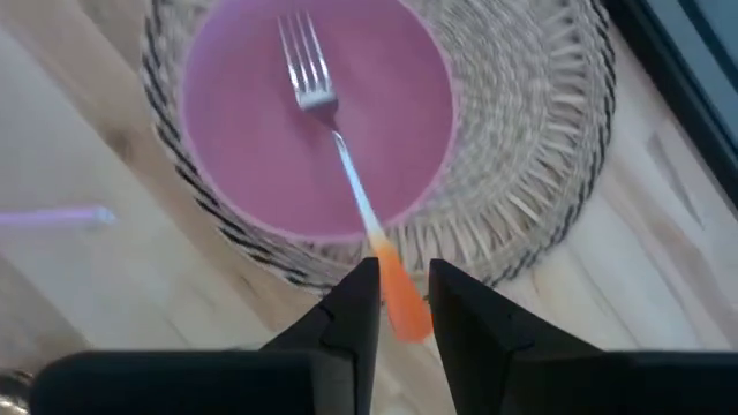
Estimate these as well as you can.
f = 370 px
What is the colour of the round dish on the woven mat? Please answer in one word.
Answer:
Pink
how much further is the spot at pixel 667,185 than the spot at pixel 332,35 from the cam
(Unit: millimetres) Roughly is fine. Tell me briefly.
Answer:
My estimate is 105 millimetres.
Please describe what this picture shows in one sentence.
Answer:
A fork with an orange handle end lies across a pink round dish on a woven placemat, on a wooden surface, with dark gripper jaws at the bottom of the view.
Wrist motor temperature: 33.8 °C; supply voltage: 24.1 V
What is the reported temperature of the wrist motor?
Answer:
33.8 °C
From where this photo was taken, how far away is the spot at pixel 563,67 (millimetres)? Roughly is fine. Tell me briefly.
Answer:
The depth is 323 millimetres.
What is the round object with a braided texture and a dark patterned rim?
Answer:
A woven placemat
